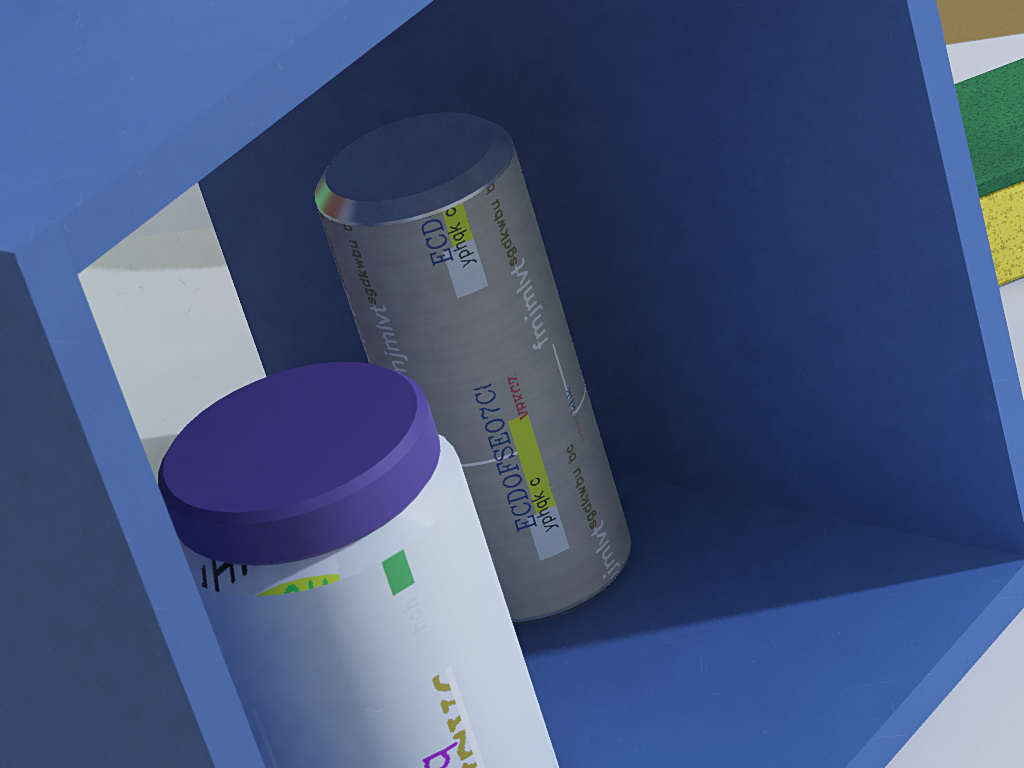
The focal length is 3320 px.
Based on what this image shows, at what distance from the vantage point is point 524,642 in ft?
2.926

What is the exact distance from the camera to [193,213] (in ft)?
3.926

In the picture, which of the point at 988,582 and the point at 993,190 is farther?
the point at 993,190

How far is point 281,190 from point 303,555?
0.798 ft

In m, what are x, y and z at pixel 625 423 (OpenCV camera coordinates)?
(0.032, 0.011, 0.936)

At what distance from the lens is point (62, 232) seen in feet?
1.936

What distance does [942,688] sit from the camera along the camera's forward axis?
84.0cm

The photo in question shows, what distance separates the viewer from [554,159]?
2.926 ft

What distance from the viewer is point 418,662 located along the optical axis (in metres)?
0.769

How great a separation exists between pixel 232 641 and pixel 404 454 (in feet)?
0.200

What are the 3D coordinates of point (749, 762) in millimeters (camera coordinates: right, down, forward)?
(59, 94, 822)

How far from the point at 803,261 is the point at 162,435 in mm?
285

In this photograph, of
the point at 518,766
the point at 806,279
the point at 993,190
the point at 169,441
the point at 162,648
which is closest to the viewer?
the point at 162,648

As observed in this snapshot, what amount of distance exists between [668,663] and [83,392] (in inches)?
11.85

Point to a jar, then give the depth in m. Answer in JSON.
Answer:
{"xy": [350, 577], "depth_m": 0.753}

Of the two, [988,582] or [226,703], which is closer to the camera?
[226,703]

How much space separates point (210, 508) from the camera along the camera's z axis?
755 mm

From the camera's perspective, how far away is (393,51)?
908mm
